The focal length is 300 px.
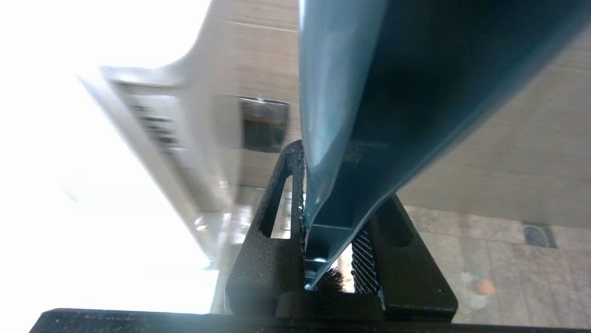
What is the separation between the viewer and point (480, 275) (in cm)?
88.1

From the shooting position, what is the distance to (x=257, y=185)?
94.8 centimetres

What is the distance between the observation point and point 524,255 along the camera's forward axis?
0.92 metres

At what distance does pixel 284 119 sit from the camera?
0.66 m

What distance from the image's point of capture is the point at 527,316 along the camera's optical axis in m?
0.83

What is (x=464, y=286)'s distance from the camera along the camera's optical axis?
86.1 centimetres

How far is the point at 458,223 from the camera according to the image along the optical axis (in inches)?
38.27

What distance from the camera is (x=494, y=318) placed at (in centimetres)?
81.7

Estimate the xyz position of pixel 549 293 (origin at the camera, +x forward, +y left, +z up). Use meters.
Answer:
(0.865, -0.744, -0.369)

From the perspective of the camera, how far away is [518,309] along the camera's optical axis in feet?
2.74
